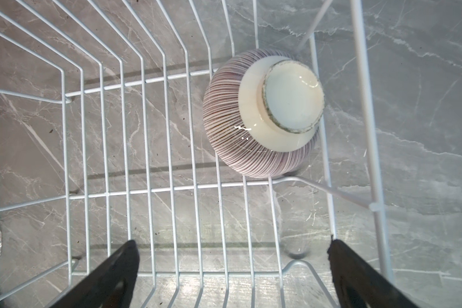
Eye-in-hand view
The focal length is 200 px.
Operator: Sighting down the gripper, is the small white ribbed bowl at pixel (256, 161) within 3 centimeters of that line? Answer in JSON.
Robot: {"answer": true}
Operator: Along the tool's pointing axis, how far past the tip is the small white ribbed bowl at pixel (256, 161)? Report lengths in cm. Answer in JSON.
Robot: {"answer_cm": 7}
